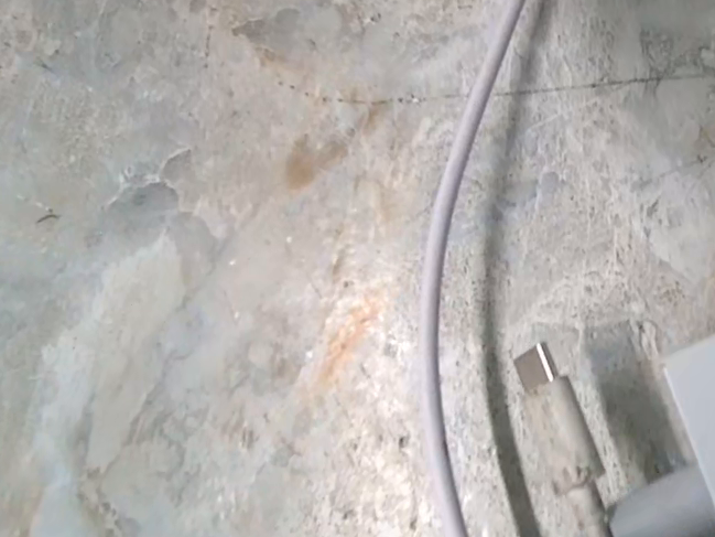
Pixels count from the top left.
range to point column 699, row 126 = 146 mm
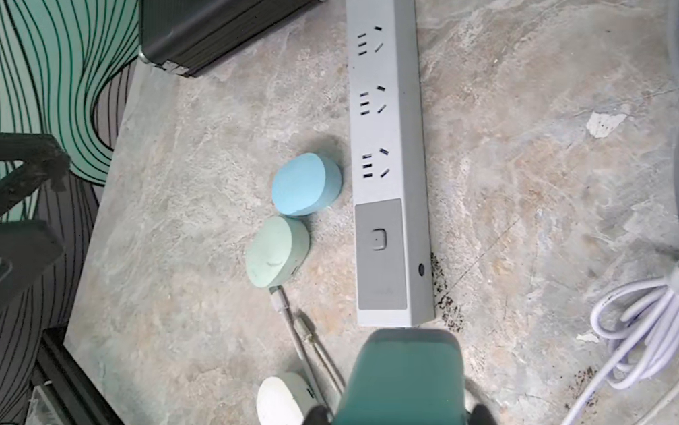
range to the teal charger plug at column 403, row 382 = 87 mm
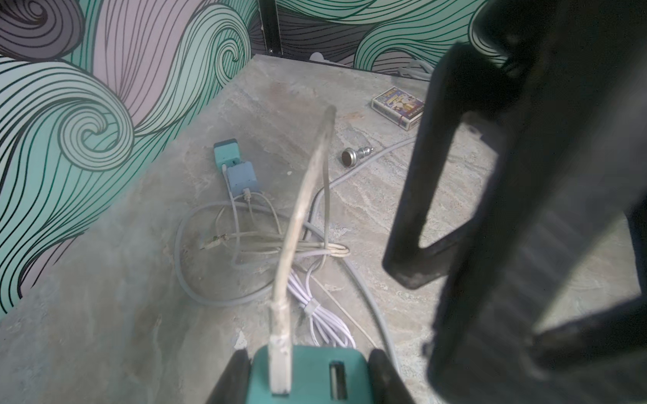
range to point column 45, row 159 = 319 mm
